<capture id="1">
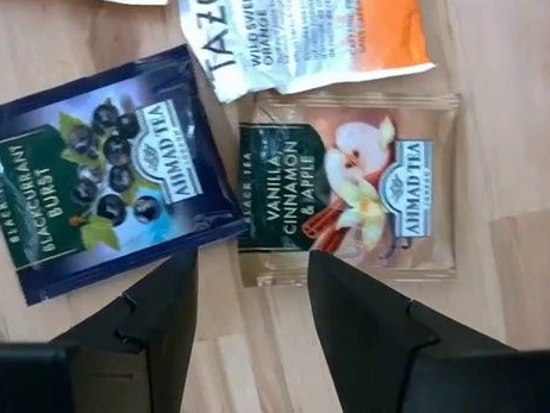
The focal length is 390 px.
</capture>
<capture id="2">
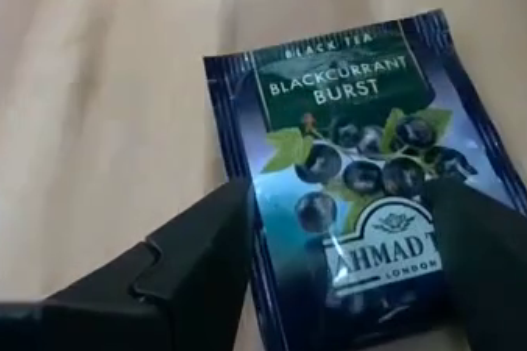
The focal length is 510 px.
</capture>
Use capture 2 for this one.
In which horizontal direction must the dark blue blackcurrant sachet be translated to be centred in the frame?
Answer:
left
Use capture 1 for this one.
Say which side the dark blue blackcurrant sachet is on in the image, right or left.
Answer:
left
